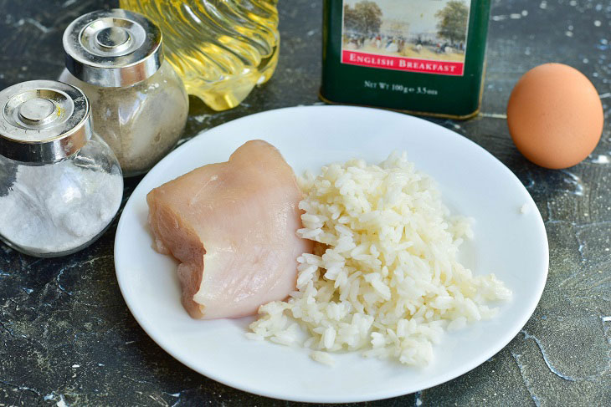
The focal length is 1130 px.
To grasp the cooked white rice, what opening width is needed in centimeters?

9.1

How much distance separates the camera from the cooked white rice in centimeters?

48.1

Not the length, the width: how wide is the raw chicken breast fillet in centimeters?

7.8

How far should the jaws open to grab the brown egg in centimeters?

4.7

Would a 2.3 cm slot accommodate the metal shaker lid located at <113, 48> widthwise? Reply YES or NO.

NO

